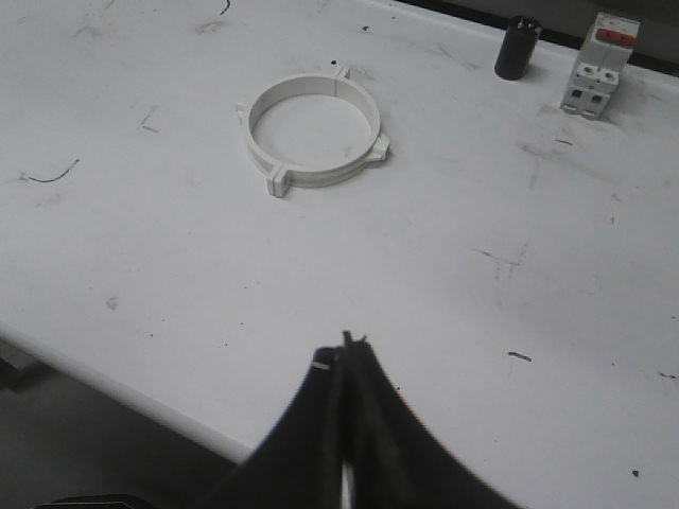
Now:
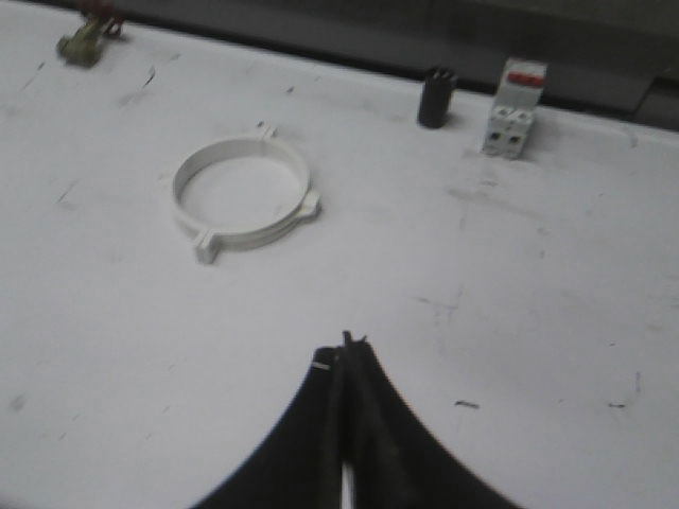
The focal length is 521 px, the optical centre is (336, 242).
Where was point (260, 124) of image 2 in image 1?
[334, 63]
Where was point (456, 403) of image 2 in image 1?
[509, 353]
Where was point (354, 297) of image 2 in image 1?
[418, 244]
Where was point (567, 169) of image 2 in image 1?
[647, 134]
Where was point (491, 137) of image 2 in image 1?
[572, 94]
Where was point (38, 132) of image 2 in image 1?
[121, 54]
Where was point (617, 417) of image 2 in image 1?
[667, 384]
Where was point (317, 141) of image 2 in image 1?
[391, 84]
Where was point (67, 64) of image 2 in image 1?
out of view
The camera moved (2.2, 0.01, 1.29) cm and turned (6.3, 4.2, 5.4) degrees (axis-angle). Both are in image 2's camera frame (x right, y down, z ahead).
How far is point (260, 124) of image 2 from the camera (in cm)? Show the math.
Match in image 1: (334, 63)
Lens distortion: small
Without the rotation = (334, 63) rotated by (-6.3, -4.2, -5.4) degrees = (283, 127)
Parallax in x = 283 − 260 = 23 px
Pixels from centre = 283 − 336 = -53 px
Depth = (focal length × move right − pixels from centre × move ahead) / parallax = (521 × 2.2 − (-53) × 1.29) / 23 = (1146.2 − (-68.37)) / 23 = 1214.57 / 23 = 52.8 cm
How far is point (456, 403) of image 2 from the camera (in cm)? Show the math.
Match in image 1: (509, 353)
Lens distortion: small
Without the rotation = (509, 353) rotated by (-6.3, -4.2, -5.4) degrees = (484, 396)
Parallax in x = 484 − 456 = 28 px
Pixels from centre = 484 − 336 = 148 px
Depth = (focal length × move right − pixels from centre × move ahead) / parallax = (521 × 2.2 − 148 × 1.29) / 28 = (1146.2 − 190.92) / 28 = 955.28 / 28 = 34.1 cm
